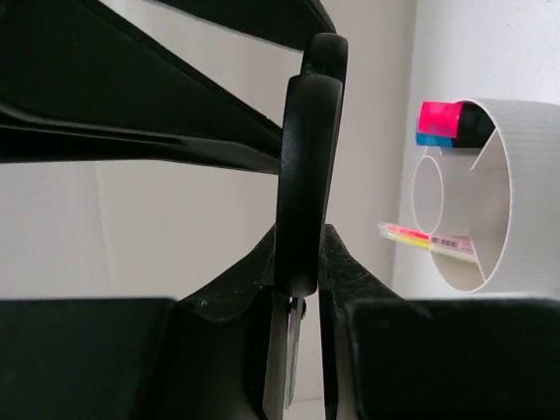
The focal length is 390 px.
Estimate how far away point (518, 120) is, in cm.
25.0
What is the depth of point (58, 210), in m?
0.686
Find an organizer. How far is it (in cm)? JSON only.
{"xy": [533, 196], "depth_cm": 23.1}
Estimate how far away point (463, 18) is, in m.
0.489
